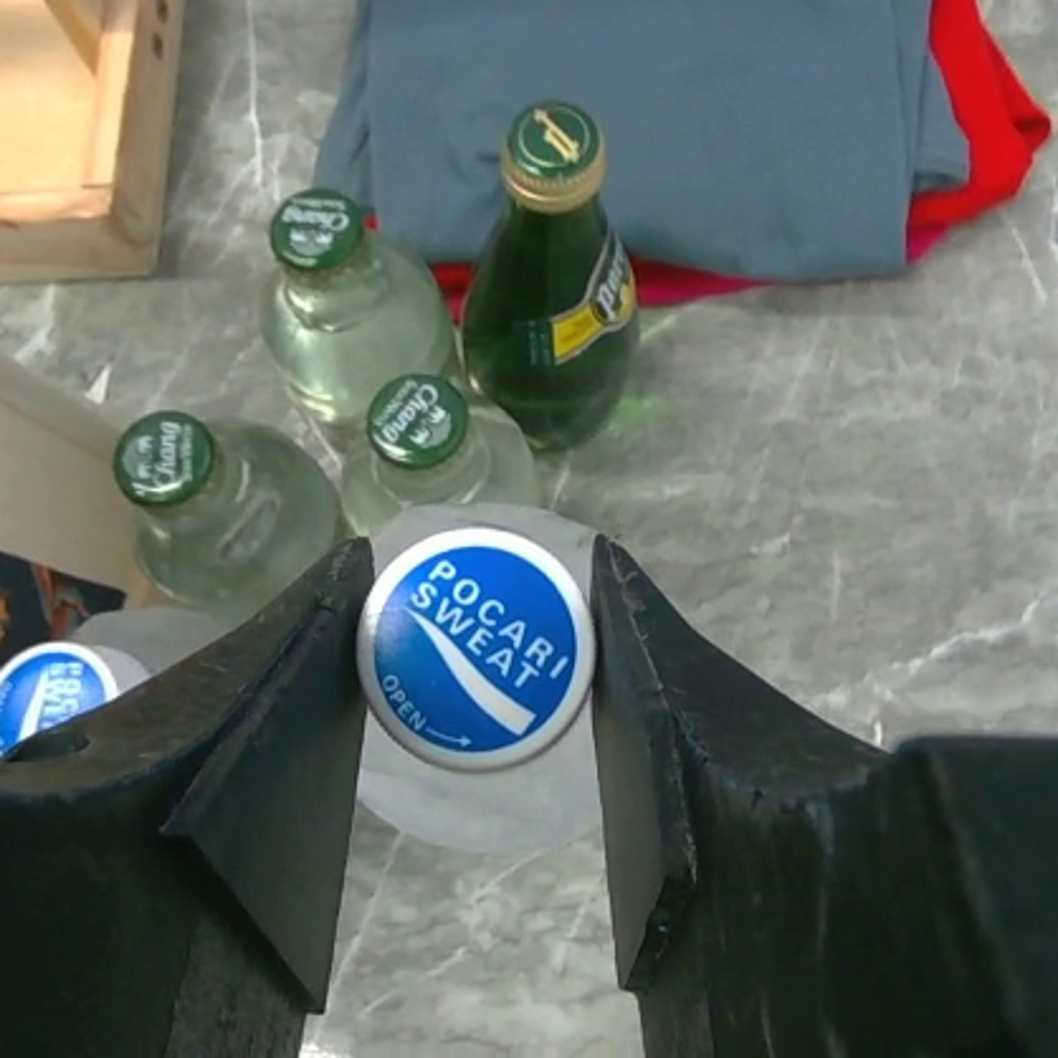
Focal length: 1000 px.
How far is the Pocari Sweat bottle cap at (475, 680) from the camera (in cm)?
12.8
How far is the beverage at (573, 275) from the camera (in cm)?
33.8
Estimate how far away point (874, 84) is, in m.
0.43
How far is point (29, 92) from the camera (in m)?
0.49
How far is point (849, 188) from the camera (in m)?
0.41
